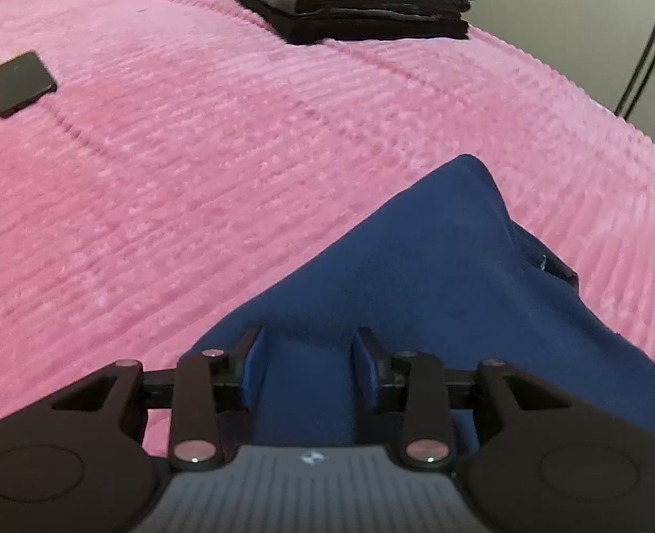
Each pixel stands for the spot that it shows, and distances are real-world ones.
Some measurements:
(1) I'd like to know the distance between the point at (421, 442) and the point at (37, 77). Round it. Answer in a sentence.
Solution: The distance from the point at (421, 442) to the point at (37, 77) is 0.49 m.
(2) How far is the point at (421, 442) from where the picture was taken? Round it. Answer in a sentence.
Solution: The image puts the point at (421, 442) at a depth of 0.07 m.
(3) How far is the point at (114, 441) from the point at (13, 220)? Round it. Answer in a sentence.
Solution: The 3D distance between the point at (114, 441) and the point at (13, 220) comes to 0.24 m.
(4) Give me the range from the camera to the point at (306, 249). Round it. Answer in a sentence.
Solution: The estimated depth of the point at (306, 249) from the camera is 0.23 m.
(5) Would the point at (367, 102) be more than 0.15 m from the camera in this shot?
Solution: Yes
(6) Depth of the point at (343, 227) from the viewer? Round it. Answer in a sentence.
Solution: In this image, the depth of the point at (343, 227) is roughly 0.24 m.
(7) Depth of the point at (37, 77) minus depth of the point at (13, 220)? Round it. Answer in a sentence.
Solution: The range offset of the point at (37, 77) beyond the point at (13, 220) is 0.11 m.
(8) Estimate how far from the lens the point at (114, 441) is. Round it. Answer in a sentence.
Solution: The point at (114, 441) appears at a camera distance of 0.06 m.
